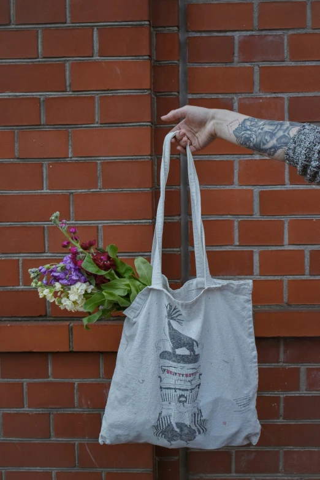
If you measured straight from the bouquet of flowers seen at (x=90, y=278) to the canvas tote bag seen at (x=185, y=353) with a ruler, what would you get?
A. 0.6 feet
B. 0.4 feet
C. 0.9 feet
C
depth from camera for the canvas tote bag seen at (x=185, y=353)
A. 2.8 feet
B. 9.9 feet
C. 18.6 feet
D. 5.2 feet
D
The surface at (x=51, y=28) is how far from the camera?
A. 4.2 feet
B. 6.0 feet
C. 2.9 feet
B
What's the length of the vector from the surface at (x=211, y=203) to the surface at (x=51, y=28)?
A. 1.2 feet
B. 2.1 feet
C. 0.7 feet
B
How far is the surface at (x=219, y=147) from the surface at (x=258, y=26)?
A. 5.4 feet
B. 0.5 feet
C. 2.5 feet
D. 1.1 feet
D
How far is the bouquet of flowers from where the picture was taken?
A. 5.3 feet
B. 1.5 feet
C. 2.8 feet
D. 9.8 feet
A
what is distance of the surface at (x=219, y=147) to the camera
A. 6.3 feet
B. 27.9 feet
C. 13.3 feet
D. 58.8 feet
A
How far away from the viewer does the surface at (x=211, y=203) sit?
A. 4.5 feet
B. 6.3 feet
B
